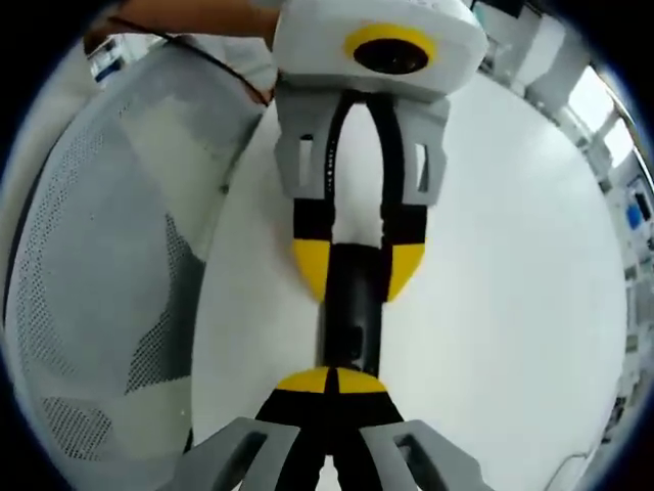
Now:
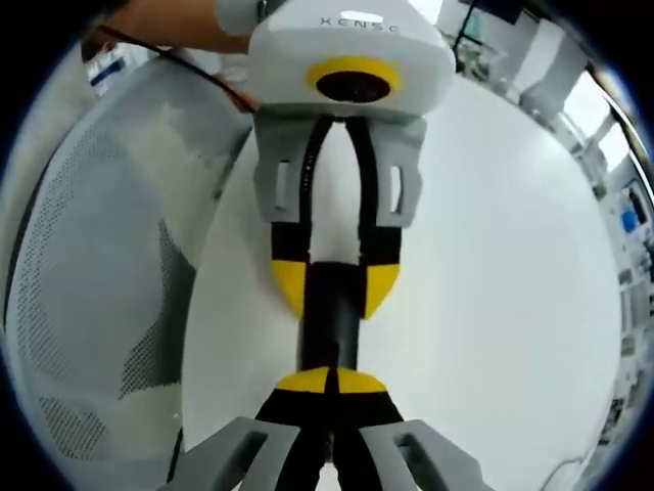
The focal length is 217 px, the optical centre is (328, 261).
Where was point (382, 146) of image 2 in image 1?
[407, 124]
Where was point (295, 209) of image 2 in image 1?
[320, 184]
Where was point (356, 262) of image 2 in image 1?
[378, 244]
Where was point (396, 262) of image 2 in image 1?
[422, 241]
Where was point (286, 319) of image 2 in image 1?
[306, 303]
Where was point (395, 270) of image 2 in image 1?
[421, 250]
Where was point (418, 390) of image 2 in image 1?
[439, 378]
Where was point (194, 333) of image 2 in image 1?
[206, 322]
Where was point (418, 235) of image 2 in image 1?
[436, 220]
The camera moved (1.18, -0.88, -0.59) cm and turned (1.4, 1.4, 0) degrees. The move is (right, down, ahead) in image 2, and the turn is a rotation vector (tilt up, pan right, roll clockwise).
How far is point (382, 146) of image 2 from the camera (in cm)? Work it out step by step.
Same point in image 1: (407, 124)
Lens distortion: too large to triangulate
Depth ≈ 10.1 cm
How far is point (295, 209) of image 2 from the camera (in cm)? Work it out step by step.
Same point in image 1: (320, 184)
Lens distortion: small
Corrected for the turn = (320, 184) rotated by (-1.4, -1.4, 0) degrees = (315, 190)
Disparity in x = 315 - 295 = 20 px
Pixels from centre = 315 - 328 = -13 px
Depth = (focal length · move right - pixels from centre · move ahead) / disparity = (217 · 1.18 - (-13) · (-0.59)) / 20 = (256.06 - 7.67) / 20 = 248.39 / 20 = 12.4 cm
